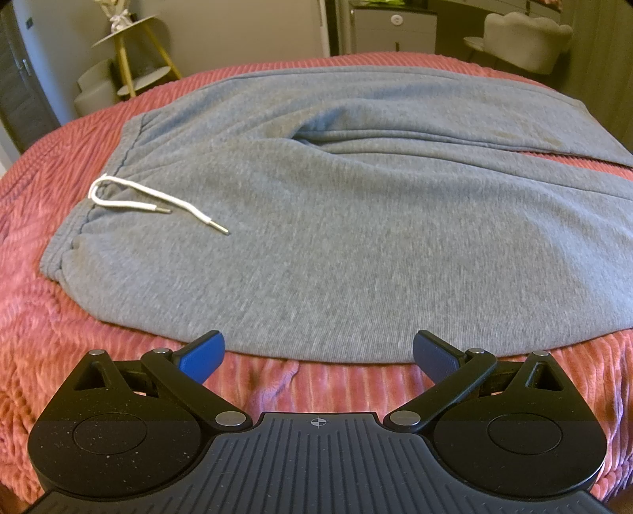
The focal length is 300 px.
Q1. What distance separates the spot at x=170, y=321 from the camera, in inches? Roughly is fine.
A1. The spot at x=170, y=321 sits 8 inches from the camera.

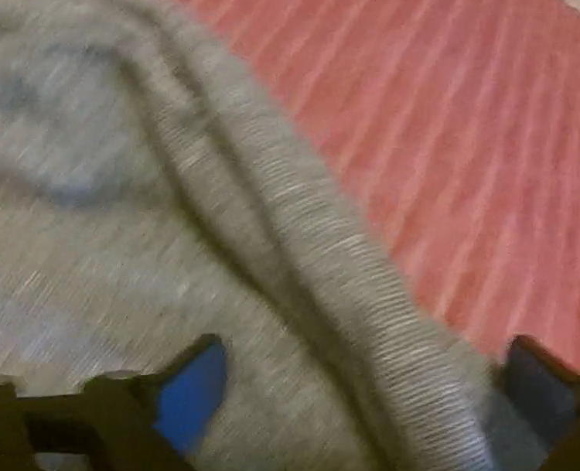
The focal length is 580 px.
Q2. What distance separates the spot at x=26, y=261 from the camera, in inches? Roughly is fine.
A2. The spot at x=26, y=261 sits 6 inches from the camera.

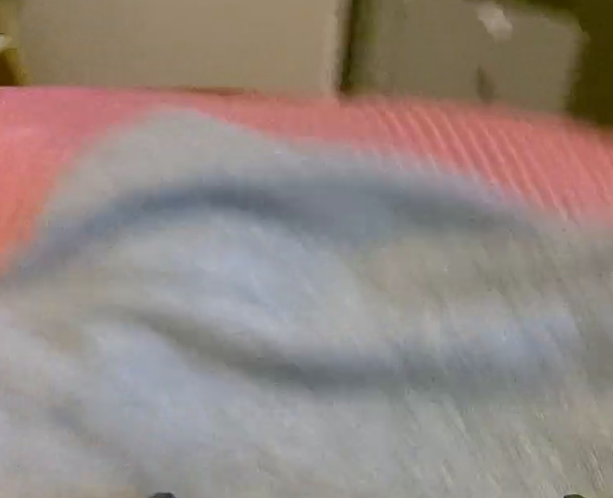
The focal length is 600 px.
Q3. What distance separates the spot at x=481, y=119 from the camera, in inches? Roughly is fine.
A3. The spot at x=481, y=119 sits 18 inches from the camera.

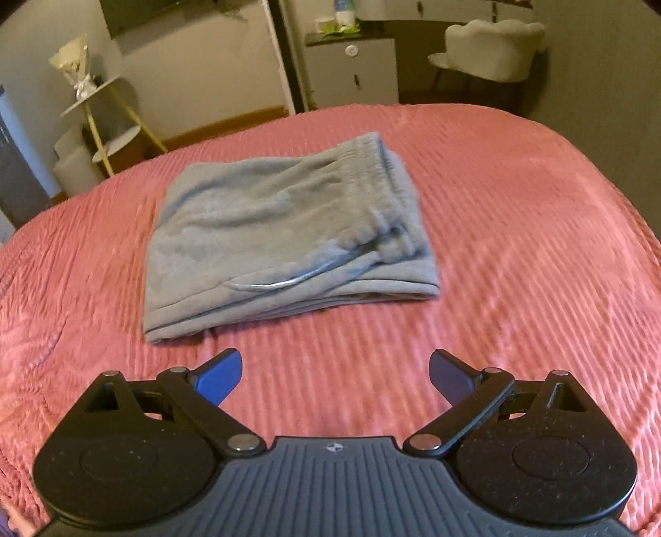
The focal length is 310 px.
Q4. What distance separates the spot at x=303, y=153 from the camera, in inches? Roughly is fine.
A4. The spot at x=303, y=153 sits 20 inches from the camera.

